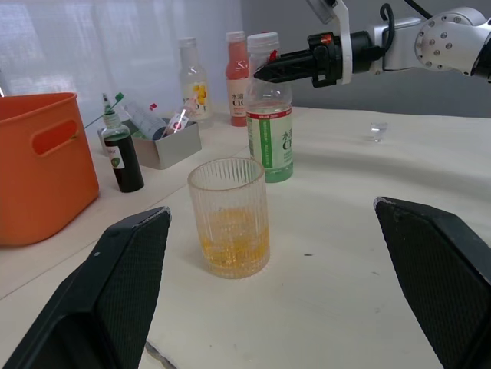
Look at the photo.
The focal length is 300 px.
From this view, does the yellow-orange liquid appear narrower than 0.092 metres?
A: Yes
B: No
A
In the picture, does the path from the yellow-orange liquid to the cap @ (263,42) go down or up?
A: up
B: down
A
